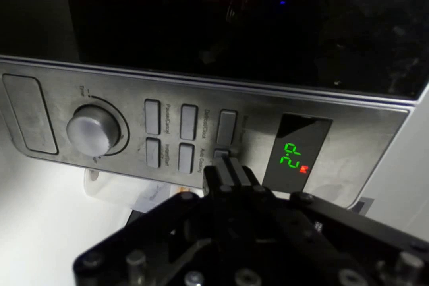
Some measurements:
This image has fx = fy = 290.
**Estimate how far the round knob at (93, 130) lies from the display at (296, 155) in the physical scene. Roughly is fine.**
I get 12 cm.

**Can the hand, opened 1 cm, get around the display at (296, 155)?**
no

